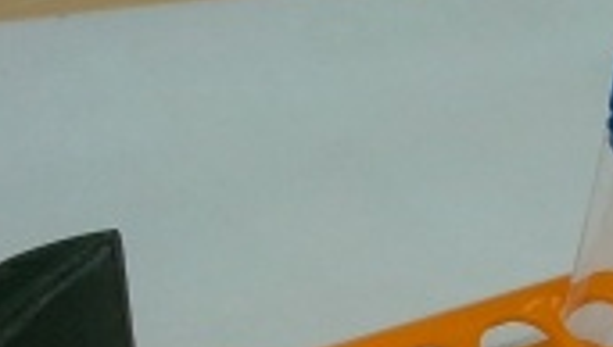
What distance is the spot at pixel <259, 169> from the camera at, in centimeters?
Around 30.4 centimeters.

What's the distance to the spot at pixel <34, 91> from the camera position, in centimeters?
Roughly 34.7 centimeters from the viewpoint.

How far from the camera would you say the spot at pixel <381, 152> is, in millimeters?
The spot at pixel <381, 152> sits about 314 millimeters away.

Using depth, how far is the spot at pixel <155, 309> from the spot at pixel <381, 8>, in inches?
The distance is about 8.9 inches.

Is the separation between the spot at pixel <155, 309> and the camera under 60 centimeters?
yes

